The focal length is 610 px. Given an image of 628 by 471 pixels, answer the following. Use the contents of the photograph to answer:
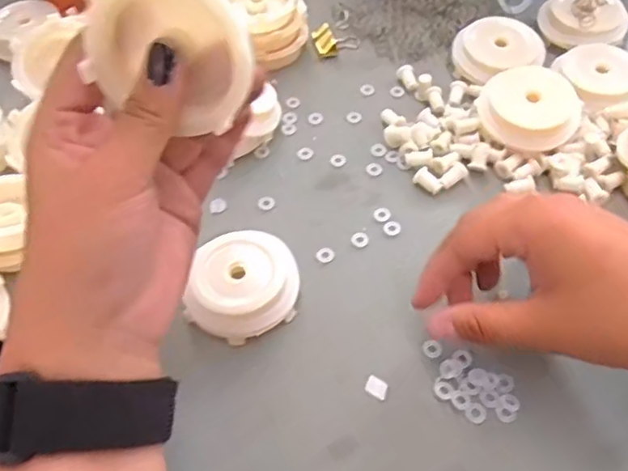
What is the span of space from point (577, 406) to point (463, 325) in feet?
0.220

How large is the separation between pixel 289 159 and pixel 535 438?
0.207 metres

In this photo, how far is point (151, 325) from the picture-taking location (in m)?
0.225

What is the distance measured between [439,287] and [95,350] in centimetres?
15.5

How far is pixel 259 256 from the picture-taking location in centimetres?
31.6

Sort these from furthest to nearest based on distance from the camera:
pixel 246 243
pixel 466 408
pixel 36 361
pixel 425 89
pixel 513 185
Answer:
pixel 425 89
pixel 513 185
pixel 246 243
pixel 466 408
pixel 36 361

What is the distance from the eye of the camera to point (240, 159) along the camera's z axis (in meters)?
0.378

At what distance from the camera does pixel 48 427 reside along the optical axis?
0.194m

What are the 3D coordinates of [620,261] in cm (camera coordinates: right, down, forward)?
(11.4, 1.0, 22.7)

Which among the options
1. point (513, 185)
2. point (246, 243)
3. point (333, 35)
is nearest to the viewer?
point (246, 243)

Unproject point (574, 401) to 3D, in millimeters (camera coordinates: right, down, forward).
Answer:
(119, 76, 278)

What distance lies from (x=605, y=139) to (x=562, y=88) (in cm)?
4.2

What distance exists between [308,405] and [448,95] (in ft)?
0.733

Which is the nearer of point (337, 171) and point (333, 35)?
point (337, 171)

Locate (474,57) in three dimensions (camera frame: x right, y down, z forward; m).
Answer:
(0.105, -0.116, 0.399)

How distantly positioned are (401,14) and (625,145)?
0.191m

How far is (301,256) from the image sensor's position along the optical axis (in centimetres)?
33.3

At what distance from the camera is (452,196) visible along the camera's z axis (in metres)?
0.356

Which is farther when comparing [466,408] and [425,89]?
[425,89]

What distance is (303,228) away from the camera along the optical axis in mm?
346

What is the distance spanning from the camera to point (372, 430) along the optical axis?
27.7cm

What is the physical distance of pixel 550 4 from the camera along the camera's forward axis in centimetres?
42.1

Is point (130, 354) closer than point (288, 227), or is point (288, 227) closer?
point (130, 354)
